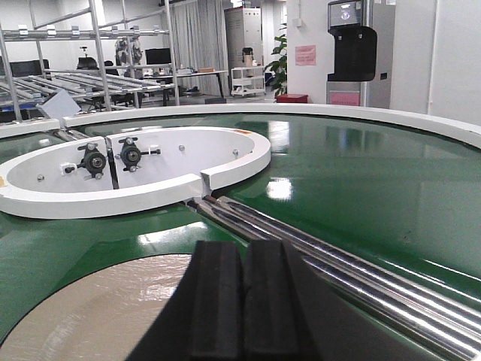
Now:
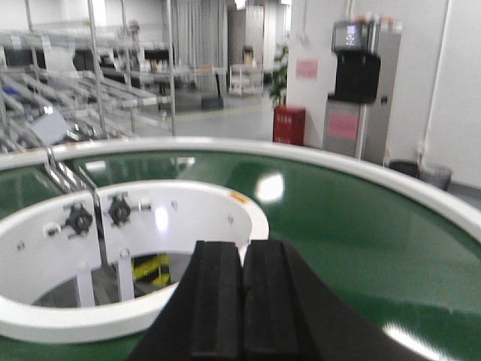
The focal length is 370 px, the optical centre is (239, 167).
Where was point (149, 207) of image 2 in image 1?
[158, 152]
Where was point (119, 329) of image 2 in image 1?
[136, 207]
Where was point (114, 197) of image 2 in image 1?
[125, 141]
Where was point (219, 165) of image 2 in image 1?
[223, 121]
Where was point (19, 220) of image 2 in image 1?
[37, 155]
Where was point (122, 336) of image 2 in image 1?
[139, 213]
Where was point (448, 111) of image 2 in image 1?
[448, 80]
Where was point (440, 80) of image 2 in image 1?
[438, 51]
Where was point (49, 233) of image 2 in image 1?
[66, 170]
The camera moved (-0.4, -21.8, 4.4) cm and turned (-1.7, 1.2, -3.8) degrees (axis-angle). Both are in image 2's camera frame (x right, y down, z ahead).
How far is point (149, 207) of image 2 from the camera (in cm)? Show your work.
Match in image 1: (158, 152)
Lens distortion: small
Corrected for the turn = (158, 152) rotated by (1.7, -1.2, 3.8) degrees = (151, 135)
Parallax in y = 135 - 207 = -72 px
Pixels from centre = 135 - 167 = -32 px
Depth = (focal length · move down - pixels from centre · move ahead) / parallax = (370 · (-21.8) - (-32) · 4.4) / (-72) = (-8066 - (-140.8)) / (-72) = -7925.2 / (-72) = 110.1 cm
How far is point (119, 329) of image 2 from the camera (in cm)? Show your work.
Match in image 1: (136, 207)
Lens distortion: small
Corrected for the turn = (136, 207) rotated by (1.7, -1.2, 3.8) degrees = (126, 189)
Parallax in y = 189 - 329 = -140 px
Pixels from centre = 189 - 167 = 22 px
Depth = (focal length · move down - pixels from centre · move ahead) / parallax = (370 · (-21.8) - 22 · 4.4) / (-140) = (-8066 - 96.8) / (-140) = -8162.8 / (-140) = 58.3 cm
